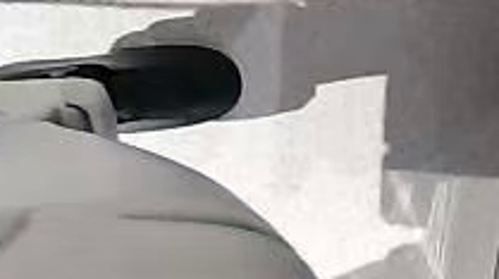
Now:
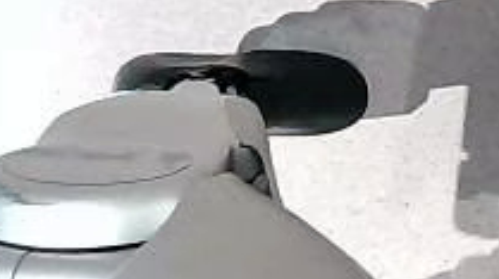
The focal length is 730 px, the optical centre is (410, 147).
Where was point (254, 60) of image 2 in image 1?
[120, 56]
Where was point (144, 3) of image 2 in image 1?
[1, 10]
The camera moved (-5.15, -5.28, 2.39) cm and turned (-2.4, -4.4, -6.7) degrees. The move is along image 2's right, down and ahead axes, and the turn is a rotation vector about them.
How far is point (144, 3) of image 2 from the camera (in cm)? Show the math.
In image 1: (1, 10)
Lens distortion: too large to triangulate
Depth by eye ~ 56.7 cm
